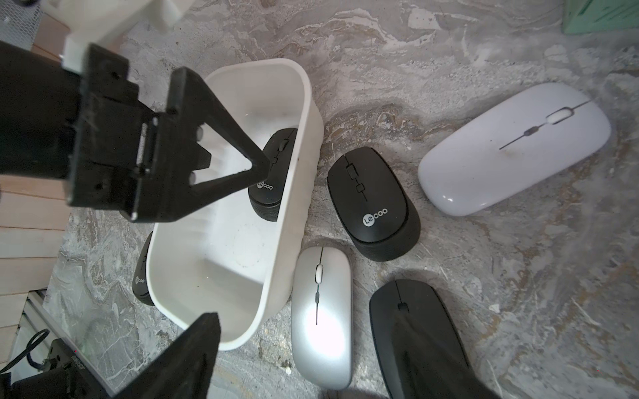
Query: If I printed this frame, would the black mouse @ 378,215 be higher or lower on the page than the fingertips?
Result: higher
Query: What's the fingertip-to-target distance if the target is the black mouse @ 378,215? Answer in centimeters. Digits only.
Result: 10.7
